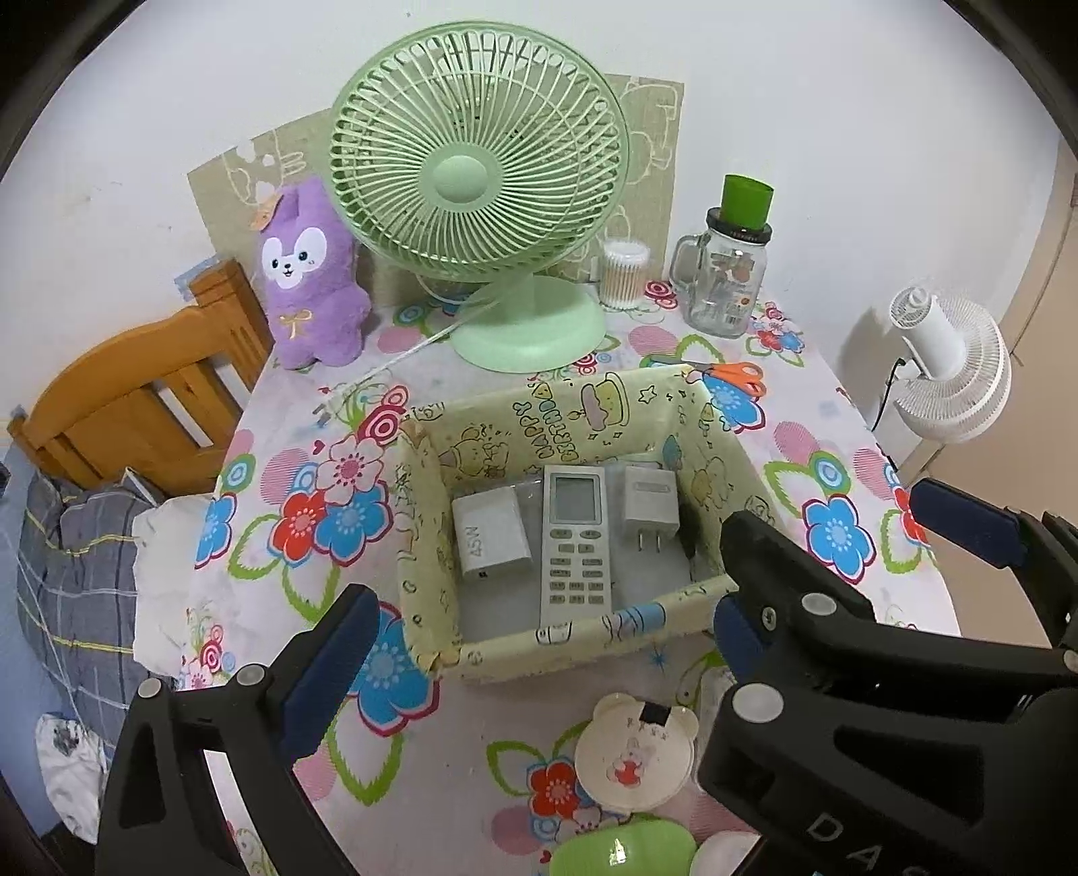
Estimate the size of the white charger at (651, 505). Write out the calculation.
True size ~ 5.0 cm
Edge pixels: (651, 467), (651, 536)
Size in the image = 536 - 467 = 69 px
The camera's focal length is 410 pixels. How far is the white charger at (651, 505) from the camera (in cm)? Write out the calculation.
Distance from the camera = focal length * true size / size in the image = 410 * 5.0 / 69 = 29.7 cm
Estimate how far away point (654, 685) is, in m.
0.236
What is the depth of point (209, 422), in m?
0.546
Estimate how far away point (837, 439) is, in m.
0.345
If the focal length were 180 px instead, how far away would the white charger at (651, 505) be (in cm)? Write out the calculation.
Distance from the camera = focal length * true size / size in the image = 180 * 5.0 / 69 = 13.0 cm
